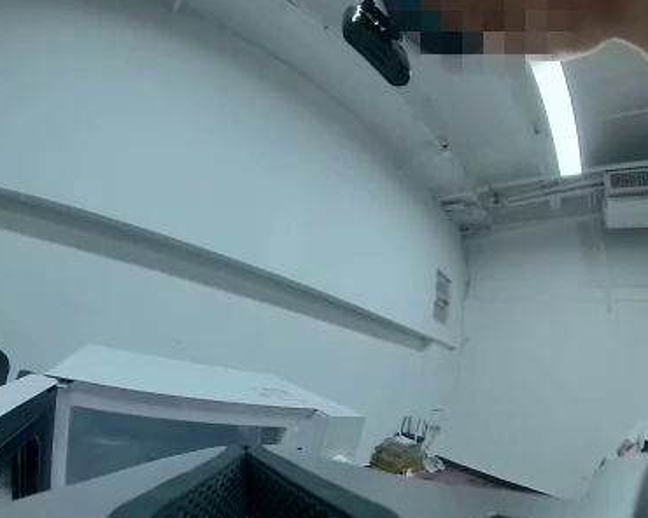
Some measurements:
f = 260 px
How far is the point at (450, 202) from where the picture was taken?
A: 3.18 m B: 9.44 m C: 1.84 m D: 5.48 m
A
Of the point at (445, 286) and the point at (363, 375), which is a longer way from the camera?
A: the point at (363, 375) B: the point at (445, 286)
B
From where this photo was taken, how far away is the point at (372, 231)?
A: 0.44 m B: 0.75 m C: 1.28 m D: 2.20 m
D
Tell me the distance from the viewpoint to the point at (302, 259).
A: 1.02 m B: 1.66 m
B
